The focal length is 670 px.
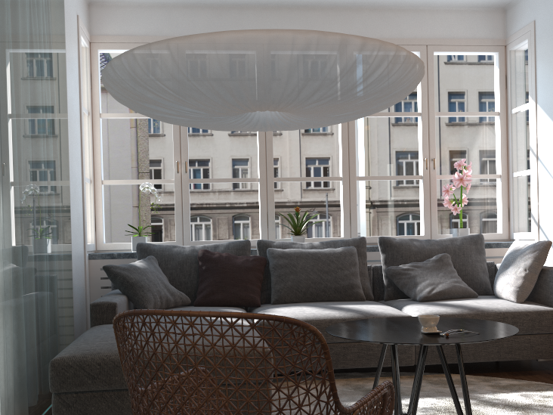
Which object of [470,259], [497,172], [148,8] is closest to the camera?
[470,259]

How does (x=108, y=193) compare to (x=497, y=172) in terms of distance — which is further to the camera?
(x=108, y=193)

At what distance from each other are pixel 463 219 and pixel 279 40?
2082 inches

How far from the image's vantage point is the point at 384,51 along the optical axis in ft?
8.57

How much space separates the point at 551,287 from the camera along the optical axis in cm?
425

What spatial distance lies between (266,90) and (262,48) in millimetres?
231

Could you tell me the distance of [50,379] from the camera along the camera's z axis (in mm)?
2825

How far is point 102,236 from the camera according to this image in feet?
17.5

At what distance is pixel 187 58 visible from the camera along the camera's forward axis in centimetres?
251

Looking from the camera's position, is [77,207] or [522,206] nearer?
[77,207]

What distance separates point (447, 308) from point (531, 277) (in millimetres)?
628

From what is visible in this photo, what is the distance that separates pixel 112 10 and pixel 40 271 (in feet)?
8.82

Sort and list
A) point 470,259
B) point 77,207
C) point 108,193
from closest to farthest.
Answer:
point 77,207
point 470,259
point 108,193

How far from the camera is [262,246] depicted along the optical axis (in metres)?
4.88

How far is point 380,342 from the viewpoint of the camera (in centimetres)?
263

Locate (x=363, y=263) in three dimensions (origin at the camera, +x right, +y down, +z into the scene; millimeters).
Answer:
(641, 411, 4890)

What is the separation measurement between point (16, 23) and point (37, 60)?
404mm

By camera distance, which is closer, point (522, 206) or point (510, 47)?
point (510, 47)

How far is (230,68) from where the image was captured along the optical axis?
99.3 inches

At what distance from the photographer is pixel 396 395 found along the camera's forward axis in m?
2.81

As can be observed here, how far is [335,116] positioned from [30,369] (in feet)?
6.28

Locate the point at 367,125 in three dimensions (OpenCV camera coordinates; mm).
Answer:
(7592, -6776, 56147)

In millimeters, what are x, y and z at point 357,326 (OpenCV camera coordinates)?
(377, 555, 3076)
